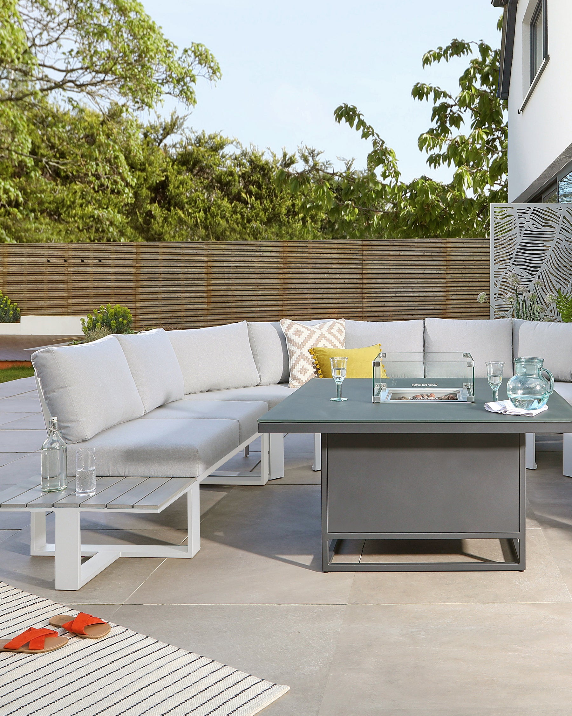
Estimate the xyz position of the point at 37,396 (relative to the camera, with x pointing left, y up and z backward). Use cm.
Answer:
(247, -38, -728)

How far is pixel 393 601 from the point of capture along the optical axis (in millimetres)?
2424

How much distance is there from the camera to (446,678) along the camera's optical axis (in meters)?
1.91

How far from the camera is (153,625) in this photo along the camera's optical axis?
7.50 ft

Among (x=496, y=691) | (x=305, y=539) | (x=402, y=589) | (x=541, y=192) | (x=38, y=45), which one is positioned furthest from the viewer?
(x=38, y=45)

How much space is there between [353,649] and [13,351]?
1003 centimetres

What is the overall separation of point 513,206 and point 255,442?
13.7 ft

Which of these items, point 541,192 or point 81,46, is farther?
point 81,46

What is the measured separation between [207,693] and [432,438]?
1235mm

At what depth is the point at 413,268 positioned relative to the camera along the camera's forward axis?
11.3 m

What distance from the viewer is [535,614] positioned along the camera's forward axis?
7.51 ft

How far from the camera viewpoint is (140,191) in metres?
18.0

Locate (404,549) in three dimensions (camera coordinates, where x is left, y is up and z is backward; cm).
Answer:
(-47, -76, -291)

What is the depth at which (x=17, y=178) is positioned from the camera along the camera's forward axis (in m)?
16.4

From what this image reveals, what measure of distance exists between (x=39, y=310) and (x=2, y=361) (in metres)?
2.84

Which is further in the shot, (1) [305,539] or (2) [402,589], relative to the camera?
(1) [305,539]

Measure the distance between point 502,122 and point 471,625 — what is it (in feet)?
35.3

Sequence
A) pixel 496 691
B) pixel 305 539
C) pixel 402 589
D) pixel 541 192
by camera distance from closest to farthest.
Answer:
pixel 496 691, pixel 402 589, pixel 305 539, pixel 541 192

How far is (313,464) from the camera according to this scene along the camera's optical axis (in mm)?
4359

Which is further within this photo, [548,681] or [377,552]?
[377,552]

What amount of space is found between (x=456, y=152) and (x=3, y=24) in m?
8.75

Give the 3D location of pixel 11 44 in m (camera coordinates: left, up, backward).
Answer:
(4.99, 5.71, -13.35)

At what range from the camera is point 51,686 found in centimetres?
192
